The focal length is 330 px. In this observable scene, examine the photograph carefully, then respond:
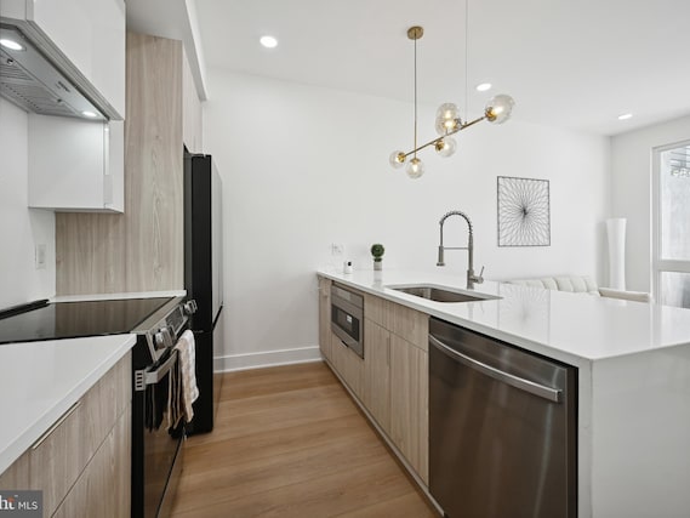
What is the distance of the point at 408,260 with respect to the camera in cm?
367

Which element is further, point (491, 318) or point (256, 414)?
point (256, 414)

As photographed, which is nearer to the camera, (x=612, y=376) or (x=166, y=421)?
(x=612, y=376)

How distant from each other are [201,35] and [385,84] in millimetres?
1690

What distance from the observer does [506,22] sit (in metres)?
2.36

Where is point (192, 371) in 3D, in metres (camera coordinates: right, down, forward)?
(-0.67, 0.50, 1.44)

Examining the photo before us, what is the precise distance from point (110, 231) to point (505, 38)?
3.09 metres

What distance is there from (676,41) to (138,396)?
169 inches

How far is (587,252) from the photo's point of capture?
461 centimetres

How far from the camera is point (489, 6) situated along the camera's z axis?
7.21 feet

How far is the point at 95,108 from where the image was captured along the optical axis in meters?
1.48

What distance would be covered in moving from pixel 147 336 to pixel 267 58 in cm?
268

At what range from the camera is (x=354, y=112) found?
3458 millimetres

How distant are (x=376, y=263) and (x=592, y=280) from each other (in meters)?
3.29

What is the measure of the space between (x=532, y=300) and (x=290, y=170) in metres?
2.45

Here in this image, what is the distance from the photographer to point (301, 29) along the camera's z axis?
8.08 feet

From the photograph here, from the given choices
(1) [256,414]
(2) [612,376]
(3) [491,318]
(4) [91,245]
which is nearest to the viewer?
(2) [612,376]

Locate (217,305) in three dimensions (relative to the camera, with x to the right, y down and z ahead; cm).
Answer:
(-92, 33, 236)

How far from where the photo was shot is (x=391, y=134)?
11.8ft

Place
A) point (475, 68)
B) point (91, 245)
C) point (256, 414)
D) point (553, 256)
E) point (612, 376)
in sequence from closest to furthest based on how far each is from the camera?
point (612, 376)
point (91, 245)
point (256, 414)
point (475, 68)
point (553, 256)

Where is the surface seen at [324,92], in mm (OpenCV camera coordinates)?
(-211, -1702, 3341)

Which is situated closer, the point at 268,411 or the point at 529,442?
the point at 529,442

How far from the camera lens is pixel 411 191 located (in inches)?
145
